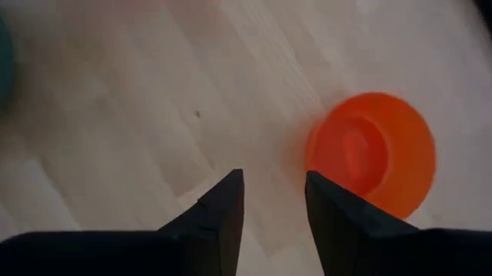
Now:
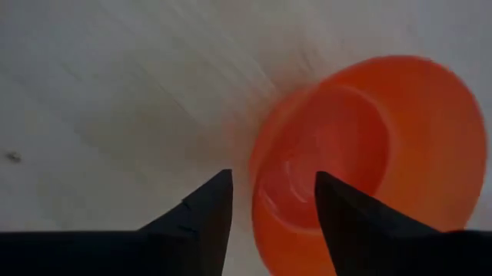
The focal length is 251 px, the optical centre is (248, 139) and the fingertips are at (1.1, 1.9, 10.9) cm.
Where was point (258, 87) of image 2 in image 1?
[314, 102]
